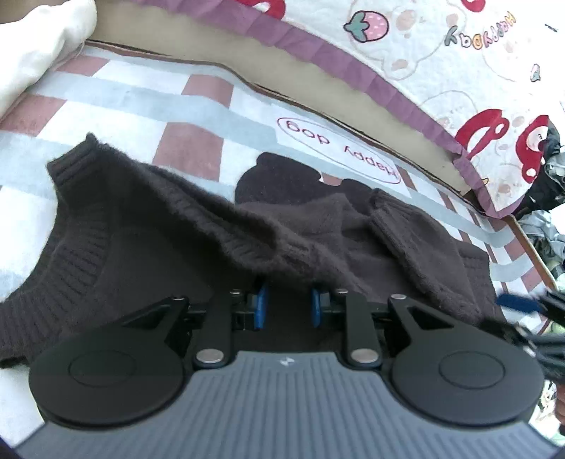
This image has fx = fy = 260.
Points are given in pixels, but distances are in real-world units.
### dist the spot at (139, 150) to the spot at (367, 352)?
25 cm

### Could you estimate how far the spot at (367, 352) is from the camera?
6 cm

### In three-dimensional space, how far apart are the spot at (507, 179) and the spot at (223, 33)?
87 cm

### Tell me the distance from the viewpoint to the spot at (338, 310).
10 cm

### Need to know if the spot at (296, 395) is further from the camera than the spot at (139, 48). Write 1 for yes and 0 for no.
0

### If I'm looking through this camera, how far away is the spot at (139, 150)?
22 cm

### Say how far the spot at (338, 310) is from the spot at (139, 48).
44 cm

